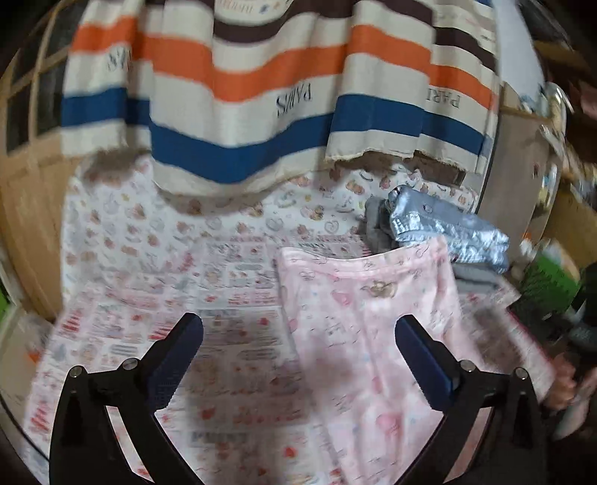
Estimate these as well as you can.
Query: I want to know how far the printed table cover at (231, 299) is from the surface at (299, 401). [centimetres] Roughly is fine.
Result: about 17 cm
Query: Tell me the distance from the camera to the pink pants at (358, 336). [centimetres] Roughly is fine.
Result: about 25 cm
Query: What's the camera's distance to the printed table cover at (231, 299)? [centimetres] Roughly is fine.
Result: about 30 cm
Query: The pink pants at (358, 336) are how far from the striped curtain at (261, 93)? [centimetres] Roughly is fine.
Result: about 35 cm
Query: Could you tell me how far apart the surface at (441, 266) and the surface at (302, 410) really are? [centimetres] Roughly is fine.
Result: about 29 cm
Query: How far does the surface at (441, 266) lie from the point of view of this shot? [centimetres] Roughly is fine.
Result: about 31 cm
